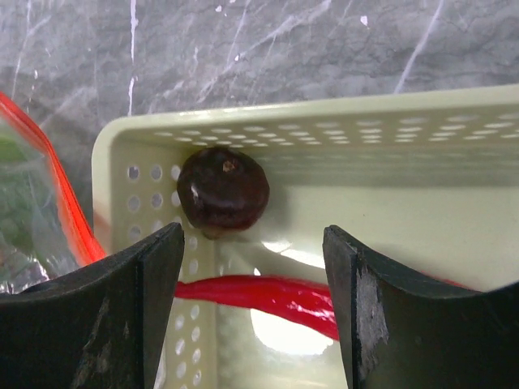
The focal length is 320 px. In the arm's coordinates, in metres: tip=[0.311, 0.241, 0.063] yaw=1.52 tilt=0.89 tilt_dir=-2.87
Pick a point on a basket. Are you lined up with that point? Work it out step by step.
Basket: pixel (324, 106)
Where the gripper would land if lowered straight down: (290, 215)
Error right in the image ≈ 0.036 m
Error up in the image ≈ 0.048 m
Image right, in the arm's axes = (cos(yaw), sin(yaw)) = (cos(1.52), sin(1.52)) = (0.051, 0.999)
Image up, in the arm's axes = (-sin(yaw), cos(yaw)) = (-0.999, 0.051)
Move = error right * image right + error up * image up = 0.036 * (0.051, 0.999) + 0.048 * (-0.999, 0.051) = (-0.046, 0.038) m
Target = tip + move = (0.311, 0.241) + (-0.046, 0.038) = (0.265, 0.279) m
Distance to move = sqrt((-0.046)^2 + 0.038^2) = 0.060 m
Lined up (within 0.02 m)? 0.060 >= 0.02, so no
